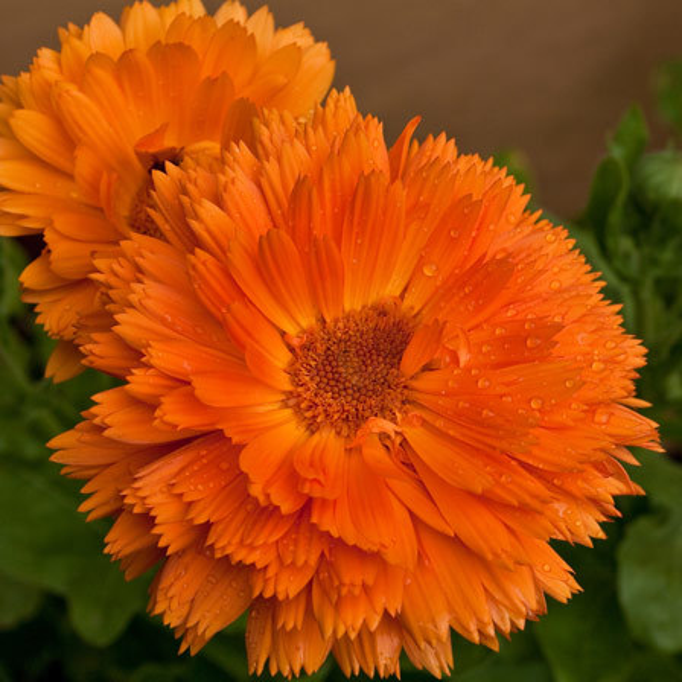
Q: Tell me how wide the flower disc florets located at (350, 369) is. Report lengths in millimeters. Roughly is fine.
A: 17 mm
Q: How far is the flower disc florets located at (350, 369) from me, looking through this camera?
A. 105 mm B. 223 mm C. 153 mm
A: C. 153 mm
